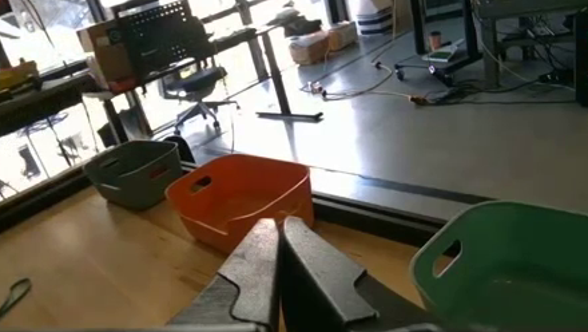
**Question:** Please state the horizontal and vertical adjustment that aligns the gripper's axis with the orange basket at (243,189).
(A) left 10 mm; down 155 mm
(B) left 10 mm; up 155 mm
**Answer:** A

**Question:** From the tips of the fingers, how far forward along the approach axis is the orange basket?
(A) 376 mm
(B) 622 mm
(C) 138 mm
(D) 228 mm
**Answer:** A

